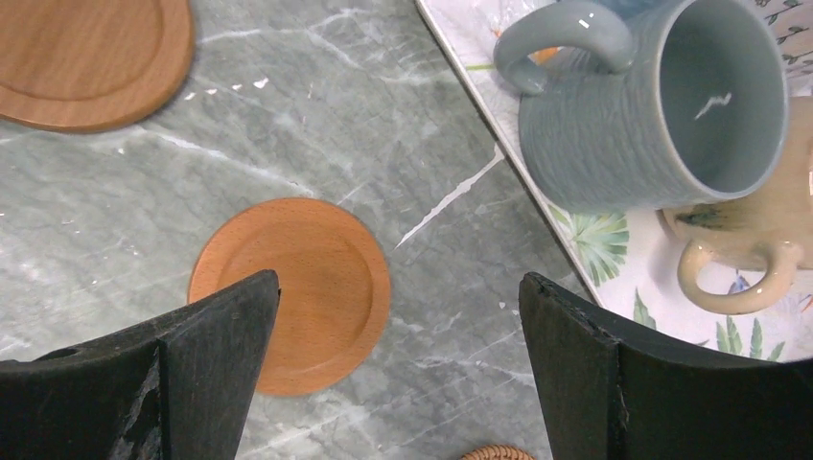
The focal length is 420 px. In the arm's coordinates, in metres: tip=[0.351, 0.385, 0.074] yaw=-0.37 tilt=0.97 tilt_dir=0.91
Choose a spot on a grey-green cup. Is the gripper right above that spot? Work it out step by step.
Grey-green cup: at (653, 109)
Going straight down, the gripper lands at: (357, 270)
Error right in the picture ≈ 0.099 m
Error up in the picture ≈ 0.067 m
Picture right, in the arm's axes = (cos(yaw), sin(yaw)) = (cos(-0.37), sin(-0.37)) = (0.932, -0.362)
Picture up, in the arm's axes = (-sin(yaw), cos(yaw)) = (0.362, 0.932)
Move = error right × picture right + error up × picture up = 0.099 × (0.932, -0.362) + 0.067 × (0.362, 0.932) = (0.117, 0.027) m
Target = tip + move = (0.351, 0.385) + (0.117, 0.027) = (0.468, 0.412) m
Distance to move = √(0.117² + 0.027²) = 0.120 m
Lined up (within 0.02 m)? 0.120 ≥ 0.02, so no
